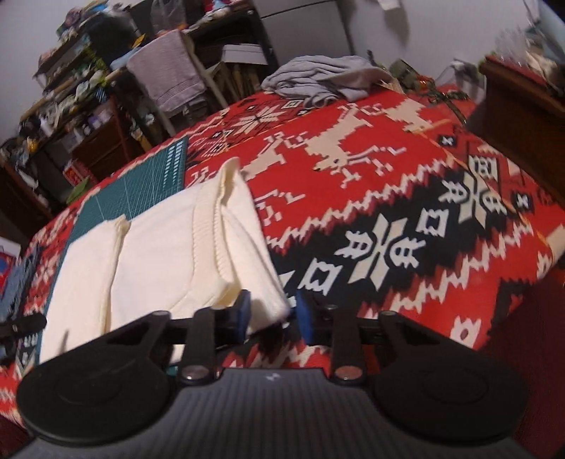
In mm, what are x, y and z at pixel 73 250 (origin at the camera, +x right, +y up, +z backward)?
(-276, -25, -289)

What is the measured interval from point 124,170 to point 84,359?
0.584 metres

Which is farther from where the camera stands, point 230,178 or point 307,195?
point 230,178

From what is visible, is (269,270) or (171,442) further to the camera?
(269,270)

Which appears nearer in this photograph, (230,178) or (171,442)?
(171,442)

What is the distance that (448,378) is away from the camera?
1.64 inches

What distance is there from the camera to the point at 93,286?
0.233 m

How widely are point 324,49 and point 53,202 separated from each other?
242.9 cm

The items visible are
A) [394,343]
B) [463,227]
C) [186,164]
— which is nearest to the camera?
[394,343]

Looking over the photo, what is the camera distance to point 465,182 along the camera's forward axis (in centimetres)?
17.1

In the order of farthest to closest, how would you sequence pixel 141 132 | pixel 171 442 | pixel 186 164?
pixel 141 132 → pixel 186 164 → pixel 171 442

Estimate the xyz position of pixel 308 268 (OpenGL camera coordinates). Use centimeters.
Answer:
(2.6, -2.5, -18.4)

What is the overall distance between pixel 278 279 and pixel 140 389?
14.6 cm

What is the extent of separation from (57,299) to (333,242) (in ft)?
1.073

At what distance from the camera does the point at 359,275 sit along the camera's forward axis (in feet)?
0.540

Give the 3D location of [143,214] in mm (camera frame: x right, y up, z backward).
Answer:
(-159, 22, -298)

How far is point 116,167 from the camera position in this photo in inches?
65.98

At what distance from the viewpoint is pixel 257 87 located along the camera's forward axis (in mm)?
1531

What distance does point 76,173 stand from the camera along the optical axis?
5.478ft

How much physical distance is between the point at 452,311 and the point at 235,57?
5.403 feet

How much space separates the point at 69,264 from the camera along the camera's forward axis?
0.273 m

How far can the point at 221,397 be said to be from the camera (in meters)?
0.045

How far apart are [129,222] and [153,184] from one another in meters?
0.106
